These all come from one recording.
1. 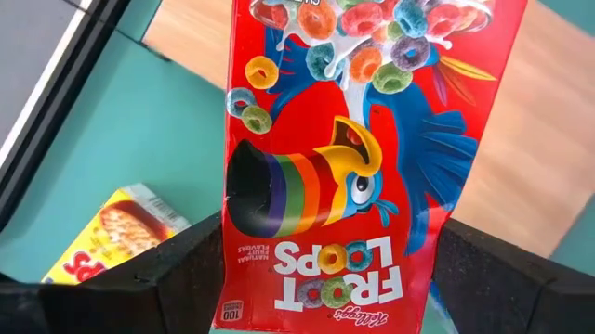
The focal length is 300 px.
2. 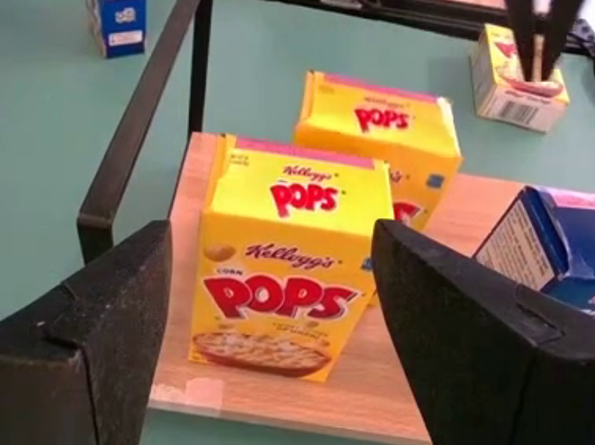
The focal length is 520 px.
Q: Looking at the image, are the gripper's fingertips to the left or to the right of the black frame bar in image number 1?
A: right
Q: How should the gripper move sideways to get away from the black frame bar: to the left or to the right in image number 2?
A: right
